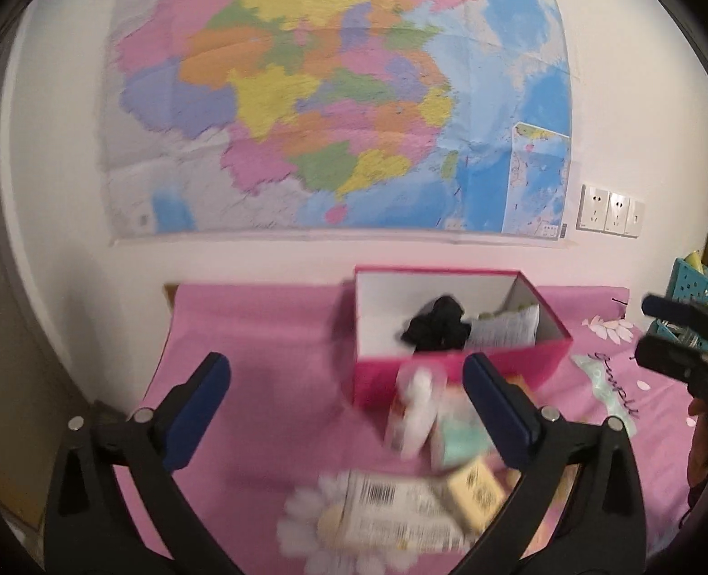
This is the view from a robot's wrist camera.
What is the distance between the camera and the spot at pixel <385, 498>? 20.4 cm
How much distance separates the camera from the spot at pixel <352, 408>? 31.6 cm
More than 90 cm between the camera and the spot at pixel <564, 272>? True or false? false
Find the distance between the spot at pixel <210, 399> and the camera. 8.3 cm
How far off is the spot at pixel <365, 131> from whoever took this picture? 34.6 cm
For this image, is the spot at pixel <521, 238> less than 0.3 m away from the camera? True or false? false
